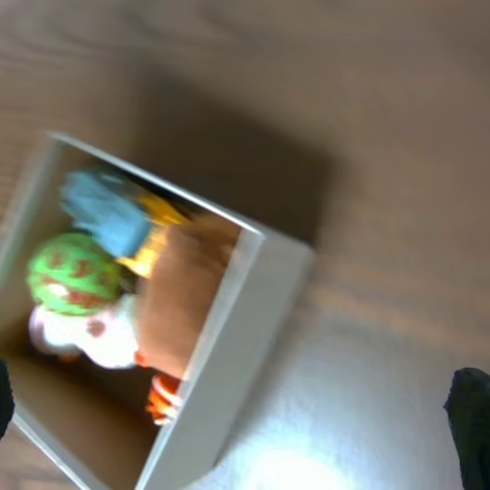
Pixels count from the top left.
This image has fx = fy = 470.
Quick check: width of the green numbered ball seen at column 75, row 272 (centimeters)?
6.2 cm

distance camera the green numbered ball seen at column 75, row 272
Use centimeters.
33.0 cm

